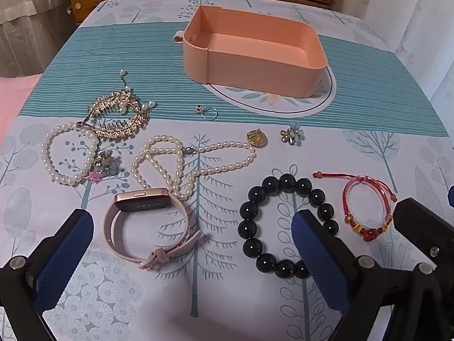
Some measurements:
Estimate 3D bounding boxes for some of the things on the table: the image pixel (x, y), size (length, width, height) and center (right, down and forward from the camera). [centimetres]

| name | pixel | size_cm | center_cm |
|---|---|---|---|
| pink smartwatch | [149, 199] | [7.2, 5.7, 2.4] | [-6.1, 4.5, 17.3] |

